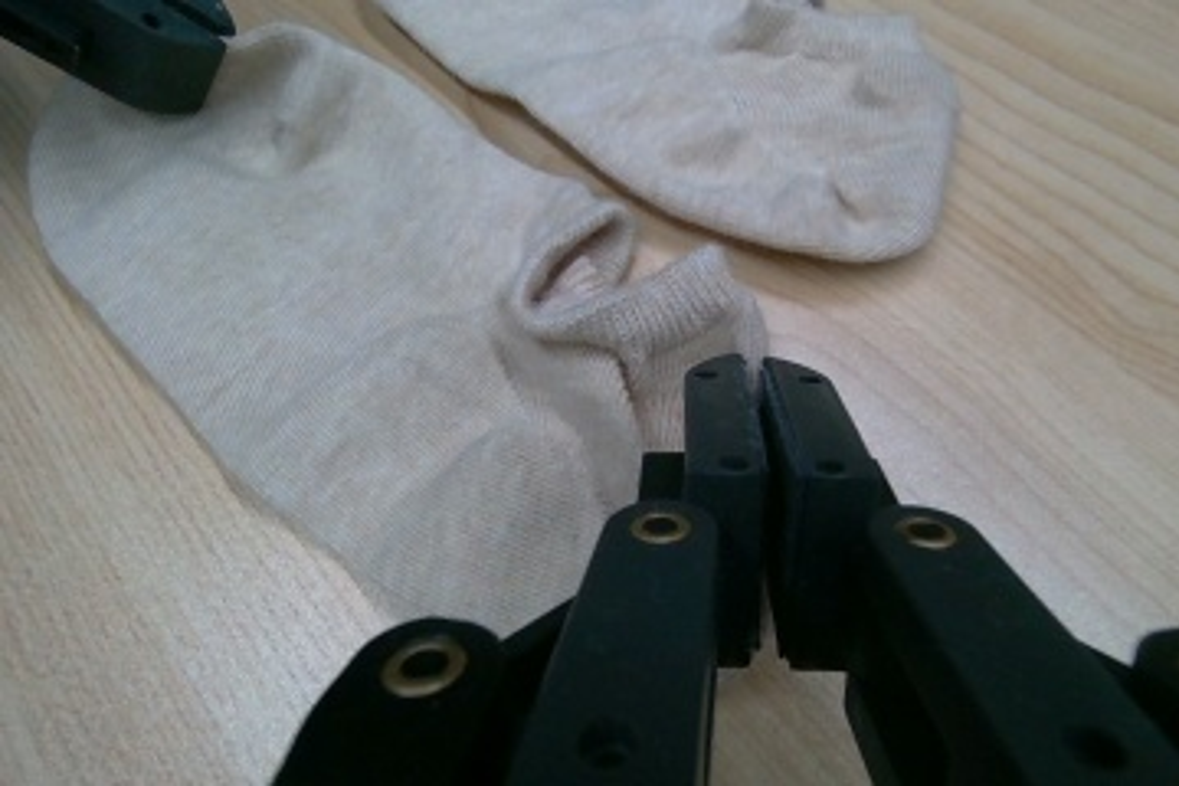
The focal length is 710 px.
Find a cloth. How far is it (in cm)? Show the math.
Pixel: (758, 109)
Opposite edges: (456, 74), (948, 150)
Size in the image = sqrt((948 - 456)^2 + (150 - 74)^2) = 498 px
Actual size: about 11.5 cm
Distance = focal length * actual size / size in the image = 710 * 11.5 / 498 = 16.4 cm
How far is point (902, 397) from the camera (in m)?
0.129
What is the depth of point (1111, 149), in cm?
16.1
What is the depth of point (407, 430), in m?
0.102
